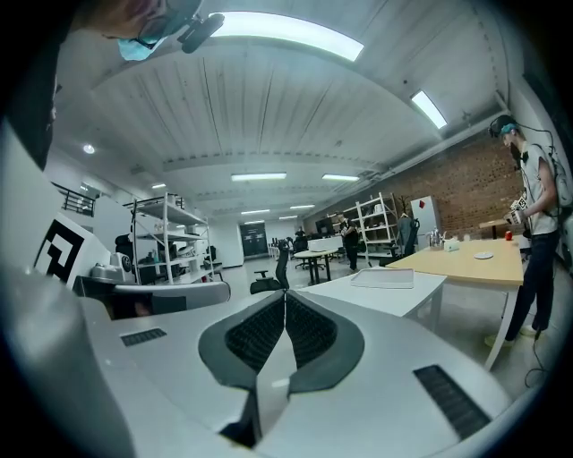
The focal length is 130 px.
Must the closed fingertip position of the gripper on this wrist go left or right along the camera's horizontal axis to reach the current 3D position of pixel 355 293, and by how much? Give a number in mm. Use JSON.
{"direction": "right", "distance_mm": 387}

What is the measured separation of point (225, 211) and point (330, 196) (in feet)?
15.015

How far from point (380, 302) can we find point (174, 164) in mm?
3354

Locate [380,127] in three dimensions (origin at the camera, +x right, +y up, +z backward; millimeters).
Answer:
(1752, 1839, -1911)

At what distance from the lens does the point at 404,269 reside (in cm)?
71.5

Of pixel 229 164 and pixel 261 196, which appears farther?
pixel 261 196

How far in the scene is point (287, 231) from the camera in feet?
21.917

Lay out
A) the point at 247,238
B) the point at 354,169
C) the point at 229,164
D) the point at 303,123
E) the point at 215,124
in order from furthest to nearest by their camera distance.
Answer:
the point at 247,238 → the point at 354,169 → the point at 229,164 → the point at 303,123 → the point at 215,124

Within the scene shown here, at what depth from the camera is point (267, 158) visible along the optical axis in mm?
2531

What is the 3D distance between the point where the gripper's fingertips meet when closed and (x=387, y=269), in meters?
1.037

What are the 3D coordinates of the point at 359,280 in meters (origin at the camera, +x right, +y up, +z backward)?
(0.488, -0.371, -0.809)

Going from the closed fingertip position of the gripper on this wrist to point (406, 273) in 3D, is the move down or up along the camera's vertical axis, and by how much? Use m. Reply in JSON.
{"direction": "down", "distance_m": 0.253}

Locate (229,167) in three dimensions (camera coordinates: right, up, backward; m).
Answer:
(-1.272, 1.286, -2.762)

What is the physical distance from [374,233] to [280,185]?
353.6 cm

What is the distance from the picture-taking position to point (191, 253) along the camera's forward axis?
8.216 feet

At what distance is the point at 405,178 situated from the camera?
2.991 metres

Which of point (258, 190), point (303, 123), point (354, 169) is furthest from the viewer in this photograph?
point (258, 190)

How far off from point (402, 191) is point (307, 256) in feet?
11.082

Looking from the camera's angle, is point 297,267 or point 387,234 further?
point 297,267

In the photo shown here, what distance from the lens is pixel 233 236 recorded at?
6200 mm

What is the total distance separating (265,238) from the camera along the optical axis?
6.385 meters

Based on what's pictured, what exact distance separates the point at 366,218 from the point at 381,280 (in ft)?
13.857

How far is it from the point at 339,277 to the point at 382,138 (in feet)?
10.817

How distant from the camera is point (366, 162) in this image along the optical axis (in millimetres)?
3271

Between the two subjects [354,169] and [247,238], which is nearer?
[354,169]

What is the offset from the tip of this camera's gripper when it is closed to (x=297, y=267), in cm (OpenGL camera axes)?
(41.7, -150.6, -479.5)

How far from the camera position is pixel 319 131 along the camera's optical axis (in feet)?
6.793
